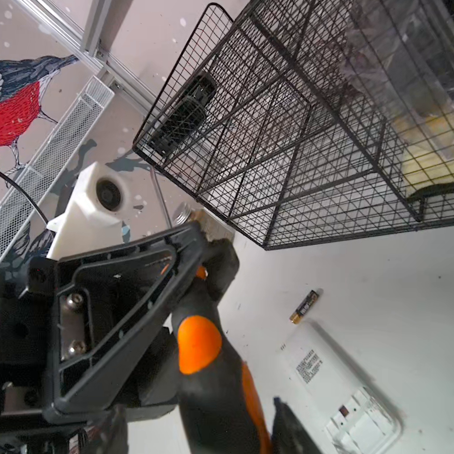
<question>To push the battery @ x=310, y=299 toward the gripper, which side of it should your hand go on, left or right, as seen from the camera?</question>
<answer>right</answer>
<question>Is the battery @ x=310, y=299 closer to the left or right edge of the photo?</question>
<answer>right</answer>
